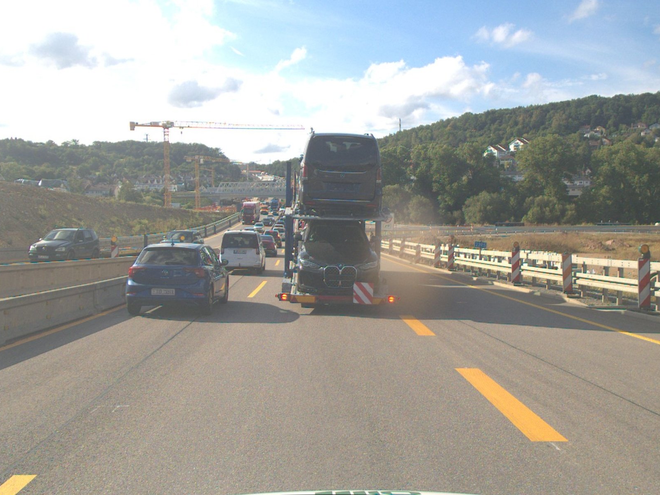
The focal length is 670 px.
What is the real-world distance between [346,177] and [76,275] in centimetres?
977

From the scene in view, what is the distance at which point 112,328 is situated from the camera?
38.0 feet

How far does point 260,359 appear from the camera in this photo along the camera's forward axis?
8779mm

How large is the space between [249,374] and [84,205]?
6757cm

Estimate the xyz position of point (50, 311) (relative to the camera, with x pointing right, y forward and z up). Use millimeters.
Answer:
(-4762, 11371, -1039)

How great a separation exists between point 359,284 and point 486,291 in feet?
28.5

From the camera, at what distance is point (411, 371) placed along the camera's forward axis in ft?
26.4

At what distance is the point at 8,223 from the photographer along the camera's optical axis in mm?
44348

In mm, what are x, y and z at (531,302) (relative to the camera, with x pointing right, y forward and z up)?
(5273, 17430, -1389)

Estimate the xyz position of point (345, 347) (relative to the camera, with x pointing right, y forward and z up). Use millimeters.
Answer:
(231, 9942, -1416)

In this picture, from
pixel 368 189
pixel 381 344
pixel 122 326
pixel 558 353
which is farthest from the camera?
pixel 368 189

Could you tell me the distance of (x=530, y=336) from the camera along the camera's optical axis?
36.8 feet

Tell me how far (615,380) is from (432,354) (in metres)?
2.46

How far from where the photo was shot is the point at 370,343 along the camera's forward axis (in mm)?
10189

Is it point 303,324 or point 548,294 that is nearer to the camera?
point 303,324

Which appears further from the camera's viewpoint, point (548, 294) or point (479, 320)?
point (548, 294)

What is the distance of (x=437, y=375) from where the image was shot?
7.72 m

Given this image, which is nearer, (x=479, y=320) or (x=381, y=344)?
(x=381, y=344)

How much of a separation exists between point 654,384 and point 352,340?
4520 mm

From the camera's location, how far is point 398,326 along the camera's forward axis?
1218 cm

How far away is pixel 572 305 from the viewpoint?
16.9 meters

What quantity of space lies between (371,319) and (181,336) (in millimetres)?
4225

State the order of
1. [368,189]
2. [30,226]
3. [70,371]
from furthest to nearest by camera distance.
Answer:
[30,226], [368,189], [70,371]
